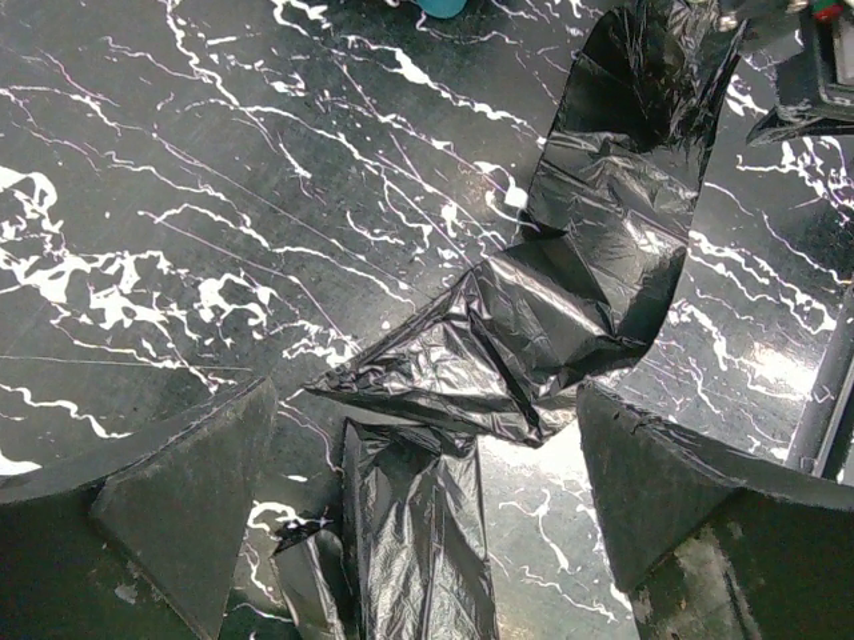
(1) Are my finger tips less than 20 cm off from the black trash bag @ [416, 556]? Write 1 for yes and 0 for no.
Solution: 1
